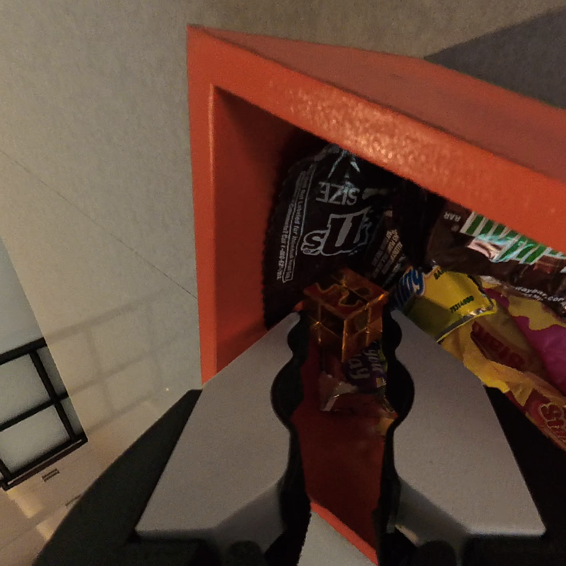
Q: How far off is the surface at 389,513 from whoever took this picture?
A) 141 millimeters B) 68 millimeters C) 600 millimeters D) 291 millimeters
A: B) 68 millimeters
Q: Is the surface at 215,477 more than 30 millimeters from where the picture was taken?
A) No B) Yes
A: B) Yes
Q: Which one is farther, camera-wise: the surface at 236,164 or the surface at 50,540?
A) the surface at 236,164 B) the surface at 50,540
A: A) the surface at 236,164
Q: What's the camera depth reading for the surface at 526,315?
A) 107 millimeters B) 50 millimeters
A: A) 107 millimeters
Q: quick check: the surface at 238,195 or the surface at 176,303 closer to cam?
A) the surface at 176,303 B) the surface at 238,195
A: B) the surface at 238,195
